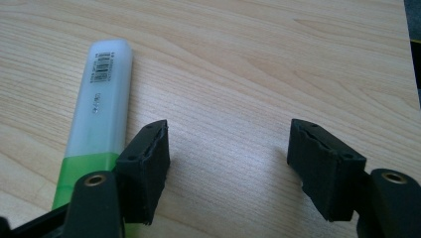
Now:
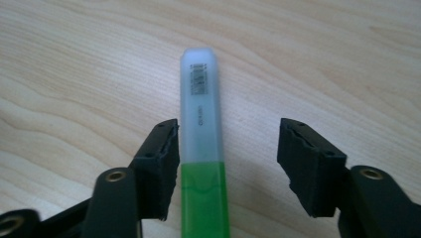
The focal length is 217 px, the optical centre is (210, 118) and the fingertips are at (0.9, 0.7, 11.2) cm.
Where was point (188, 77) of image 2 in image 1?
[90, 66]
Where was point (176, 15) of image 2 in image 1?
[99, 15]
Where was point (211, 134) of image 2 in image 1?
[106, 123]
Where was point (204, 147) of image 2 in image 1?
[94, 137]
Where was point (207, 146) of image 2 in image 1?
[97, 136]
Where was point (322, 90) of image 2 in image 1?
[247, 77]
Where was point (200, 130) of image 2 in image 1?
[93, 119]
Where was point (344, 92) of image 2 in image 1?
[269, 78]
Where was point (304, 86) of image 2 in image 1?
[227, 74]
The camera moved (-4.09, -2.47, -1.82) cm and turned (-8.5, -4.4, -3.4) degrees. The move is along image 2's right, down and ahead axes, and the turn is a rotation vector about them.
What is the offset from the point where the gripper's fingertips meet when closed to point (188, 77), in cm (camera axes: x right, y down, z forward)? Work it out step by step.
Same point in image 1: (90, 66)
Lens distortion: small
With the camera's turn undone = (90, 66) rotated by (8.5, 4.4, 3.4) degrees = (110, 26)
Shift in x = 110 − 188 = -78 px
Pixels from centre = 110 − 210 = -100 px
Depth = (focal length × move right − pixels from centre × move ahead) / shift = (217 × (-4.09) − (-100) × (-1.82)) / (-78) = (-887.53 − 182) / (-78) = -1069.53 / (-78) = 13.7 cm
Right of the camera = (x − centre x) × depth / focal length = (188 − 210) × 13.7 / 217 = -1.4 cm
Down from the camera = (y − centre y) × depth / focal length = (77 − 118) × 13.7 / 217 = -2.6 cm
Offset = (right, down, depth) − fingertips = (-1.4, -2.6, 13.7) − (0.9, 0.7, 11.2) = (-2.3, -3.3, 2.5) cm
Between the fingers? no
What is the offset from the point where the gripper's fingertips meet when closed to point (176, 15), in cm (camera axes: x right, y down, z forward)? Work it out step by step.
Same point in image 1: (99, 15)
Lens distortion: small
With the camera's turn undone = (99, 15) rotated by (8.5, 4.4, 3.4) degrees = (118, -30)
Shift in x = 118 − 176 = -58 px
Pixels from centre = 118 − 210 = -92 px
Depth = (focal length × move right − pixels from centre × move ahead) / shift = (217 × (-4.09) − (-92) × (-1.82)) / (-58) = (-887.53 − 167.44) / (-58) = -1054.97 / (-58) = 18.2 cm
Right of the camera = (x − centre x) × depth / focal length = (176 − 210) × 18.2 / 217 = -2.9 cm
Down from the camera = (y − centre y) × depth / focal length = (15 − 118) × 18.2 / 217 = -8.6 cm
Offset = (right, down, depth) − fingertips = (-2.9, -8.6, 18.2) − (0.9, 0.7, 11.2) = (-3.8, -9.3, 7.0) cm
Between the fingers? no
